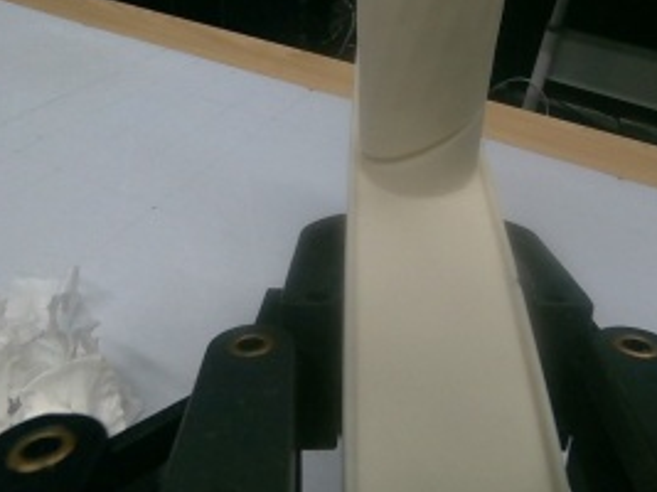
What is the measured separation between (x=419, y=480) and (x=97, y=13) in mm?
527

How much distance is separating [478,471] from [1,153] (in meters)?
0.30

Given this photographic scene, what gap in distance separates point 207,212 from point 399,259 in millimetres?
179

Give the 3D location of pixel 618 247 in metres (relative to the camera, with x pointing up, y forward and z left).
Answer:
(-0.001, 0.246, -0.139)

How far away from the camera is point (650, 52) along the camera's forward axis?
4.310ft

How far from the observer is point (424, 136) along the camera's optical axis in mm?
94

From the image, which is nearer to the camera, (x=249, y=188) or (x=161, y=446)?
(x=161, y=446)

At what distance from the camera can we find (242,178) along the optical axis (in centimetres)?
27.5

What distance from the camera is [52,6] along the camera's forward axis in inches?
19.51

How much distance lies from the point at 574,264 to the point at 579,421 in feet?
0.60

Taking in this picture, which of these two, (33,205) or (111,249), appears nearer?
(111,249)

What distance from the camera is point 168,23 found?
0.48 meters

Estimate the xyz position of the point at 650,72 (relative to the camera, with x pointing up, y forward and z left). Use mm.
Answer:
(458, 1338, -850)

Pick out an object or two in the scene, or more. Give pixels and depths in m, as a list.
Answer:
- brush handle [426,321]: 0.079 m

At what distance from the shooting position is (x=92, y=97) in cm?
33.4

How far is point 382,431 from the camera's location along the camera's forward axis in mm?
68

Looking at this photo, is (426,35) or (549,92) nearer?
(426,35)

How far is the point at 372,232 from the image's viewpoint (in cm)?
9.3
